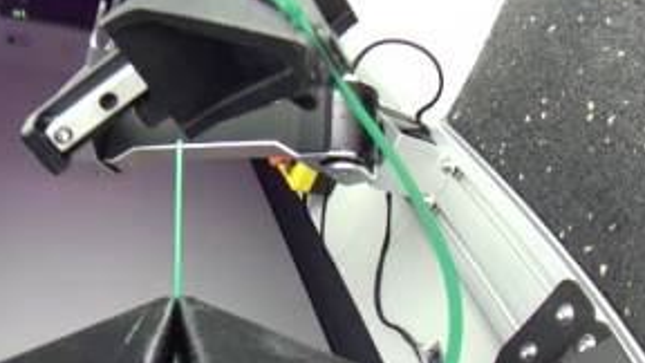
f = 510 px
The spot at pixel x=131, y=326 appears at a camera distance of 8 cm.
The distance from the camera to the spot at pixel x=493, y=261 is 40 cm.
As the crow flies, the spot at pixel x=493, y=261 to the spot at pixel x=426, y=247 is 12 cm.
